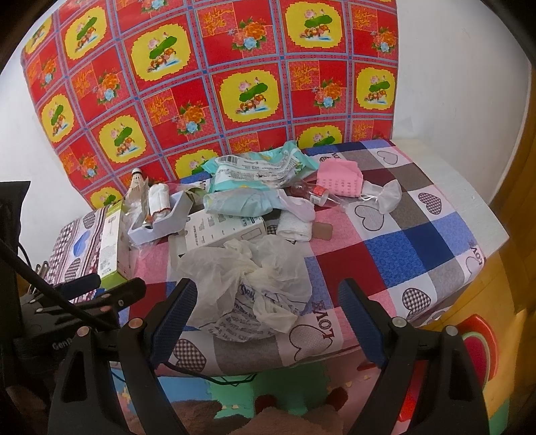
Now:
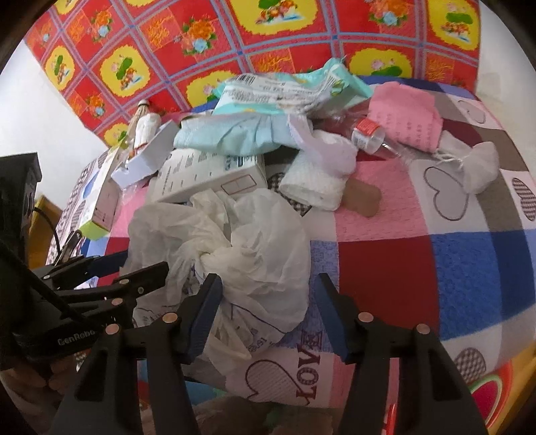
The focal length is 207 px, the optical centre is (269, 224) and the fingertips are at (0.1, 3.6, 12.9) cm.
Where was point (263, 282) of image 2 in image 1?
[287, 280]
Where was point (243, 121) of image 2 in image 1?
[251, 196]
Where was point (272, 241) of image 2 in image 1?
[287, 259]
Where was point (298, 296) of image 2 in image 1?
[306, 283]
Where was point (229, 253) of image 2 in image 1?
[264, 270]
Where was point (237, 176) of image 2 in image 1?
[251, 229]
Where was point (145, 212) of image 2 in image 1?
[198, 253]
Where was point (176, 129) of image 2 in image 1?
[189, 198]
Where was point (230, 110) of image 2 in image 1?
[231, 186]
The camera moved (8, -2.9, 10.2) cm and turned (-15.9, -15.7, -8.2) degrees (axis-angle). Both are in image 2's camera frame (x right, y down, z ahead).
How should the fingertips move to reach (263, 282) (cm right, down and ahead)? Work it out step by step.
In image 1: (287, 280)
Lens distortion: small
Corrected for the turn = (287, 280) rotated by (15.9, 15.7, 8.2) degrees = (341, 229)
Parallax in x = 341 − 263 = 78 px
Pixels from centre = 341 − 269 = 72 px
Depth = (focal length × move right − pixels from centre × move ahead) ÷ parallax = (207 × 8 − 72 × 10.2) ÷ 78 = (1656 − 734.4) ÷ 78 = 921.6 ÷ 78 = 11.8 cm
Right of the camera = (x − centre x) × depth ÷ focal length = (263 − 269) × 11.8 ÷ 207 = -0.3 cm
Down from the camera = (y − centre y) × depth ÷ focal length = (282 − 224) × 11.8 ÷ 207 = 3.3 cm
Offset = (right, down, depth) − fingertips = (-0.3, 3.3, 11.8) − (0.1, 3.6, 12.9) = (-0.4, -0.3, -1.1) cm
Between the fingers? yes
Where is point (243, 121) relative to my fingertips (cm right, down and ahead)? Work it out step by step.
In image 1: (251, 196)
Lens distortion: small
Corrected for the turn = (251, 196) rotated by (15.9, 15.7, 8.2) degrees = (318, 134)
Parallax in x = 318 − 243 = 75 px
Pixels from centre = 318 − 269 = 49 px
Depth = (focal length × move right − pixels from centre × move ahead) ÷ parallax = (207 × 8 − 49 × 10.2) ÷ 75 = (1656 − 499.8) ÷ 75 = 1156.2 ÷ 75 = 15.4 cm
Right of the camera ≈ -2.2 cm
Down from the camera ≈ -8.4 cm
Offset = (right, down, depth) − fingertips = (-2.2, -8.4, 15.4) − (0.1, 3.6, 12.9) = (-2.3, -12.0, 2.5) cm
Between the fingers? no
